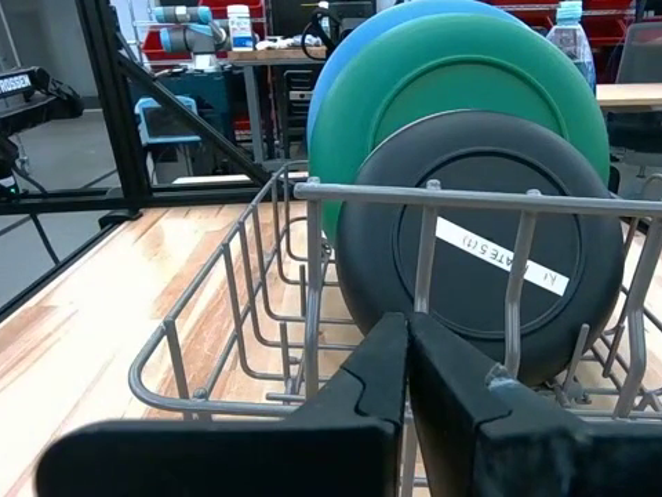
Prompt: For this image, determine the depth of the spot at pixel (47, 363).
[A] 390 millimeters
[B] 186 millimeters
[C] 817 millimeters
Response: [A] 390 millimeters

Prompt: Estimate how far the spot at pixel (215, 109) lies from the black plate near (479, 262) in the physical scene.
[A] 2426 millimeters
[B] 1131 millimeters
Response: [A] 2426 millimeters

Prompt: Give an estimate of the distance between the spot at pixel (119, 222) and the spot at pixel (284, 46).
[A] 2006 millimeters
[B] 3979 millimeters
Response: [A] 2006 millimeters

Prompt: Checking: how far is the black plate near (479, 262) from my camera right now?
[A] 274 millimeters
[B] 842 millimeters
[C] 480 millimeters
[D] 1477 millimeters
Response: [A] 274 millimeters

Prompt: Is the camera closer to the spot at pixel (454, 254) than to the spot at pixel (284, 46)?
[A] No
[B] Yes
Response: [B] Yes

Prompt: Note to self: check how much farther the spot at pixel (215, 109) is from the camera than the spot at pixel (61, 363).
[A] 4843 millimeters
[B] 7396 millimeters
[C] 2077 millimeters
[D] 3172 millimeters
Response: [C] 2077 millimeters

